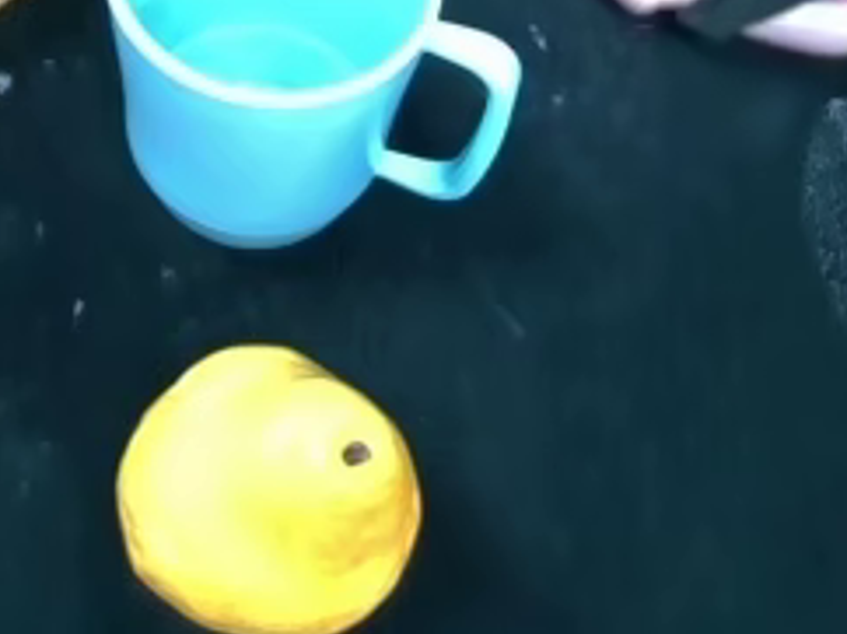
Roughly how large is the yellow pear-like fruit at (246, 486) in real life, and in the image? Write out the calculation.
Real size ≈ 6.9 cm
Edge pixels: (146, 419), (393, 585)
Size in pixels = √((393 - 146)² + (585 - 419)²) = 298 px
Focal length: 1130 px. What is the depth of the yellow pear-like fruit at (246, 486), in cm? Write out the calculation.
Depth = focal length × real size / size in pixels = 1130 × 6.9 / 298 = 26.2 cm
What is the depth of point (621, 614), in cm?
29.8
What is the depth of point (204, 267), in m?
0.335
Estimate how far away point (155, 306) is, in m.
0.327
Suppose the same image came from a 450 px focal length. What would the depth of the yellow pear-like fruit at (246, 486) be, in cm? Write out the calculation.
Depth = focal length × real size / size in pixels = 450 × 6.9 / 298 = 10.4 cm
